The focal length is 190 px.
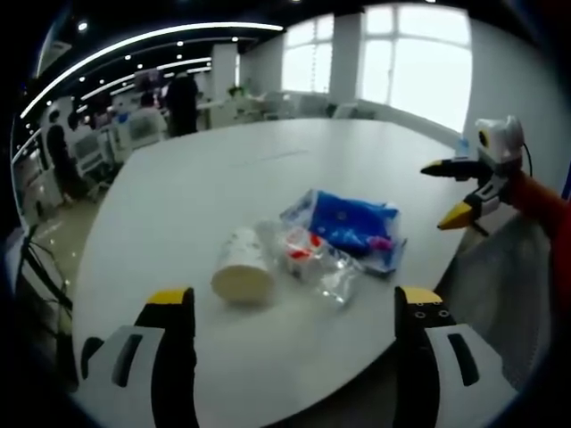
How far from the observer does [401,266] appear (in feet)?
0.874

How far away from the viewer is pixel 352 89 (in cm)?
250.7

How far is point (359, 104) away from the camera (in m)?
2.537

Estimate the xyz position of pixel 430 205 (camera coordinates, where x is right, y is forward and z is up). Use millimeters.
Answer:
(378, 421, 10)

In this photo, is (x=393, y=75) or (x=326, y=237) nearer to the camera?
(x=326, y=237)

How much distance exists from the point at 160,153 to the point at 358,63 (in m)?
3.013

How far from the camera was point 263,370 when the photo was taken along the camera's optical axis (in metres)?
0.145

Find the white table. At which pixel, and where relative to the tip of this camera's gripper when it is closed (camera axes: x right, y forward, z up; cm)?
(223, 178), offset (-18.2, 35.2, 13.2)

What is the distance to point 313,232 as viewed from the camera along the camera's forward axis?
0.908 ft

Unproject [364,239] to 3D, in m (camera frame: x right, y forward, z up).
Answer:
(0.105, 0.263, -0.044)

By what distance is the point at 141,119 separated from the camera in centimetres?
153.8

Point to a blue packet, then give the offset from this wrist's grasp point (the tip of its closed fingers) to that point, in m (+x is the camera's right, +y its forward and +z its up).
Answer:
(352, 227), offset (0.094, 0.156, 0.022)

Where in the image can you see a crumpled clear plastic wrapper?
(321, 263)

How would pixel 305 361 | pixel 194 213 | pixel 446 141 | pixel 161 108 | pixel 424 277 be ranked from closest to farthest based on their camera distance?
1. pixel 305 361
2. pixel 424 277
3. pixel 194 213
4. pixel 446 141
5. pixel 161 108

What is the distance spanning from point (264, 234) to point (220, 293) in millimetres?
131

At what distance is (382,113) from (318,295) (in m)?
2.817

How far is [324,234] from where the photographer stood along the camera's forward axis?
27.6 centimetres

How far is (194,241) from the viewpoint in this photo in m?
0.292

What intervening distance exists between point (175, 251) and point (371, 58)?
323.4 centimetres

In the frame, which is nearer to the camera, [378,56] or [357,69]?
[378,56]

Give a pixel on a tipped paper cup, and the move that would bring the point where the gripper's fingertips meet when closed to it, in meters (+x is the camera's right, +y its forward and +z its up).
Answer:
(242,267), offset (-0.050, 0.061, -0.010)
